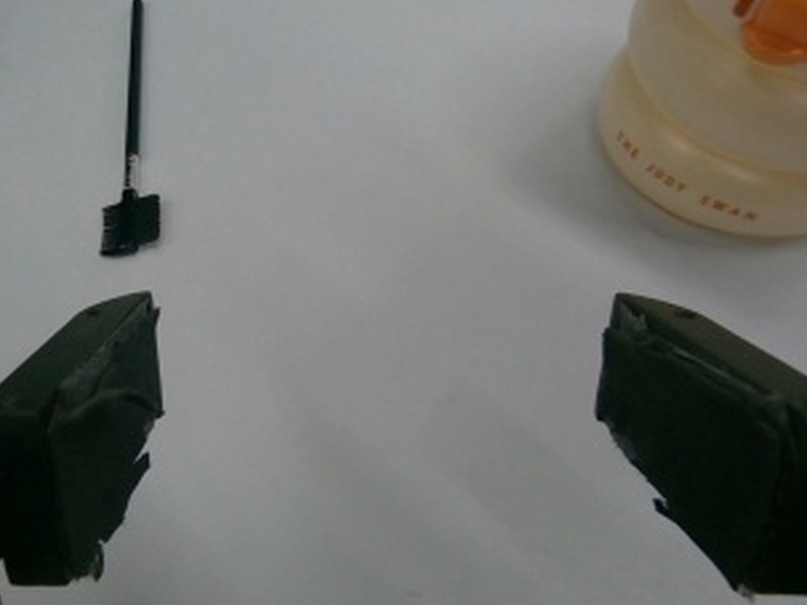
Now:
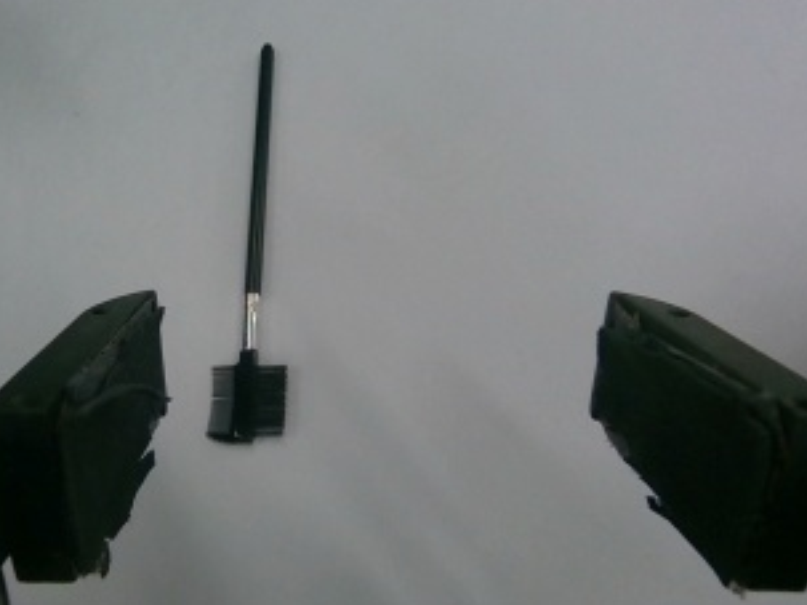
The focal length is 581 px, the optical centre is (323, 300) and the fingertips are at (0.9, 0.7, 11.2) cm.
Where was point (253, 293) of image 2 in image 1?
[132, 155]
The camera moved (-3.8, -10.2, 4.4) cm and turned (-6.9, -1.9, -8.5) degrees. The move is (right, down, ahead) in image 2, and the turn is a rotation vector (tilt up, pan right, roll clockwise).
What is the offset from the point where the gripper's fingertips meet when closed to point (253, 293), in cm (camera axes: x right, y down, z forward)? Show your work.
Match in image 1: (132, 155)
Lens distortion: small
Corrected for the turn = (132, 155) rotated by (6.9, 1.9, 8.5) degrees = (175, 54)
Parallax in y = 54 - 293 = -239 px
Pixels from centre = 54 - 300 = -246 px
Depth = (focal length · move down - pixels from centre · move ahead) / parallax = (581 · (-10.2) - (-246) · 4.4) / (-239) = (-5926.2 - (-1082.4)) / (-239) = -4843.8 / (-239) = 20.3 cm
Right of the camera = (x - centre x) · depth / focal length = (253 - 323) · 20.3 / 581 = -2.4 cm
Down from the camera = (y - centre y) · depth / focal length = (293 - 300) · 20.3 / 581 = -0.2 cm
Offset = (right, down, depth) - fingertips = (-2.4, -0.2, 20.3) - (0.9, 0.7, 11.2) = (-3.3, -0.9, 9.1) cm
Between the fingers? no
